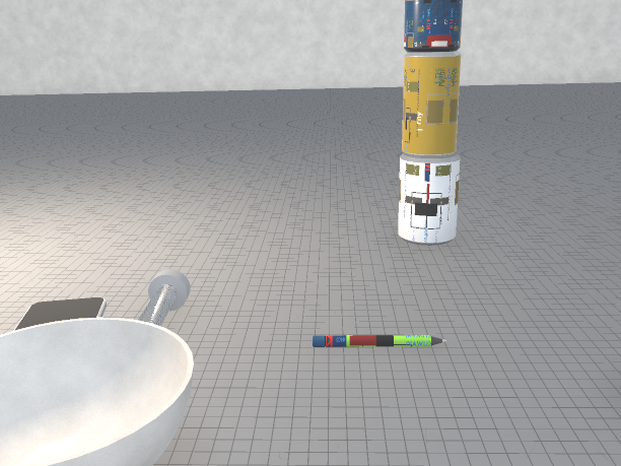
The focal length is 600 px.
**Question:** Which of these two is further from the camera: the pen located at (375, 340), the point at (16, 425)?
(1) the pen located at (375, 340) (2) the point at (16, 425)
**Answer:** (1)

**Question:** delta depth the point at (602, 173) vs the bolt located at (165, 295)?
(1) 94.7 centimetres (2) 57.6 centimetres
**Answer:** (2)

**Question:** Tell me if the can located at (430, 104) is farther away than the point at (51, 312).
(1) Yes (2) No
**Answer:** (1)

**Question:** How far away from the viewer does the point at (277, 153) sit?
(1) 99.4 centimetres (2) 197.2 centimetres (3) 140.0 centimetres (4) 277.7 centimetres
**Answer:** (3)

**Question:** the depth at the point at (7, 192)?
(1) 51.5 centimetres (2) 108.4 centimetres
**Answer:** (2)

**Question:** Where along the depth axis is the point at (272, 229), counting from the camera?
(1) 50.4 centimetres (2) 83.2 centimetres
**Answer:** (2)

